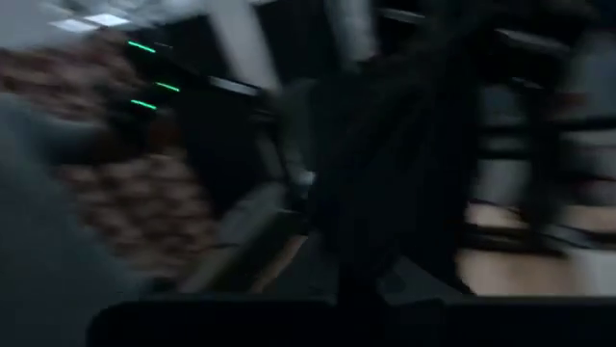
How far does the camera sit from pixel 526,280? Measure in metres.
0.657

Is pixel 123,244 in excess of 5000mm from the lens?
no

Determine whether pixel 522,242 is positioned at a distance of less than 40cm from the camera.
no

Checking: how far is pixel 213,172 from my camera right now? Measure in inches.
103.4

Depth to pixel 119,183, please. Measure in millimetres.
2058

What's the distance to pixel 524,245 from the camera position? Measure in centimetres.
72.6

